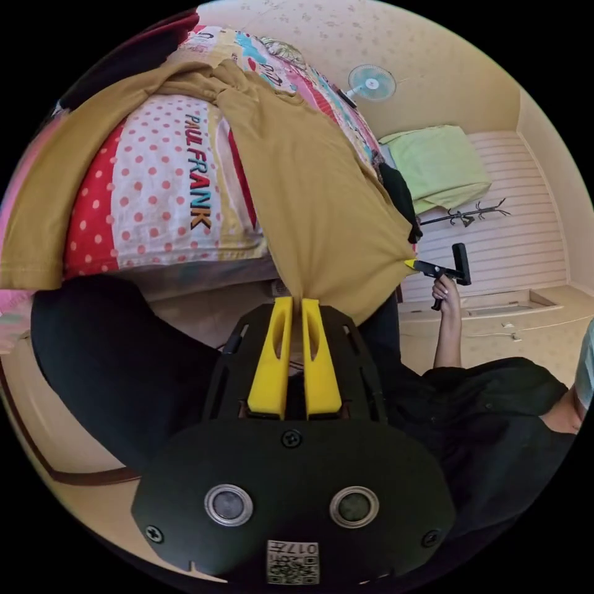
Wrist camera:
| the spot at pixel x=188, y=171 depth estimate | 4.9 inches |
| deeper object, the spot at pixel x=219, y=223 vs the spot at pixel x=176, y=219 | the spot at pixel x=219, y=223 |
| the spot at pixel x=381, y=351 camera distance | 14.6 inches |
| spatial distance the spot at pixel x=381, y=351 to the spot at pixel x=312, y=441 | 15.0 inches |
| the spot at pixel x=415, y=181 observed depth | 55.3 inches |
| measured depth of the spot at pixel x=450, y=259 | 69.5 inches |
